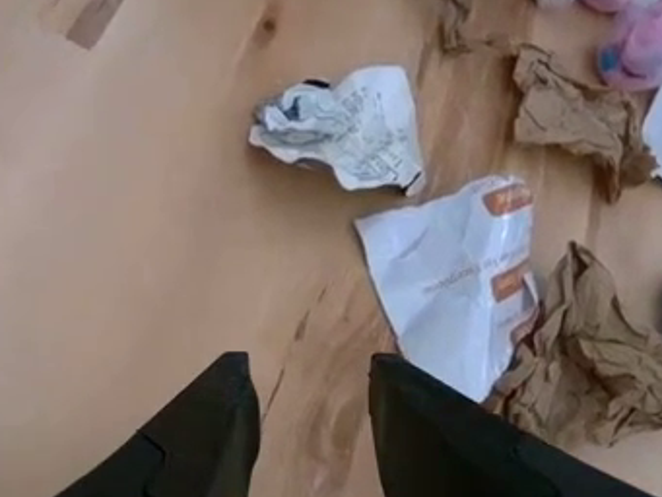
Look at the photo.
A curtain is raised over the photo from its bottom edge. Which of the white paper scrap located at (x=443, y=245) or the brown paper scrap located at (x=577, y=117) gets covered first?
The white paper scrap
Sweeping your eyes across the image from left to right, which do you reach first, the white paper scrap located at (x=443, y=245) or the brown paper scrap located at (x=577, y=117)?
The white paper scrap
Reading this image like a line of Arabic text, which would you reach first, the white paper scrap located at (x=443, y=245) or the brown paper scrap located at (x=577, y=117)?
The brown paper scrap
